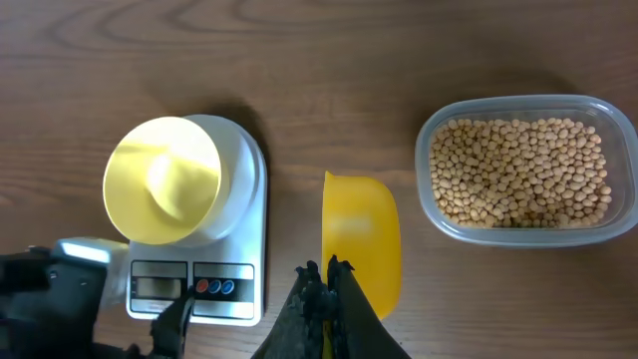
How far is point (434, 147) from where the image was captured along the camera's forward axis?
0.911ft

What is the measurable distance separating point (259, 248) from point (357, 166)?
134 mm

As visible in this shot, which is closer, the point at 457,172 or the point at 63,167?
the point at 457,172

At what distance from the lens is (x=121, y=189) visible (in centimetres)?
31.3

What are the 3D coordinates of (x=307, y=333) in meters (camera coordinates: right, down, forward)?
(-0.002, 0.029, 0.060)

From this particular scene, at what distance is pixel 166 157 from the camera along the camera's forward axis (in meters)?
0.341

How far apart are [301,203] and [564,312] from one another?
26.5 cm

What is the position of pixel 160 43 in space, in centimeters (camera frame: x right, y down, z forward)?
(-20.7, -18.0, 42.9)

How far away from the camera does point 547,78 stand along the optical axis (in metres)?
0.334

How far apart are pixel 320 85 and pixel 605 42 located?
299 millimetres

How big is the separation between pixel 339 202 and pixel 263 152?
0.855 ft

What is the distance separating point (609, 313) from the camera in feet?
0.930

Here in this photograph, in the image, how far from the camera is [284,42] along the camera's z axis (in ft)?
1.299

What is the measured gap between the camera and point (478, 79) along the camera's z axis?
1.137 ft

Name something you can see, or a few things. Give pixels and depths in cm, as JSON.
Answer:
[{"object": "tan beans", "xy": [518, 169], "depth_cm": 27.1}]

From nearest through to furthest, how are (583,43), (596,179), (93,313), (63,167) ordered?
1. (93,313)
2. (596,179)
3. (583,43)
4. (63,167)

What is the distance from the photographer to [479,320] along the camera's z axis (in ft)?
0.983

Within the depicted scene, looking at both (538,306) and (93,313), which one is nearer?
(93,313)
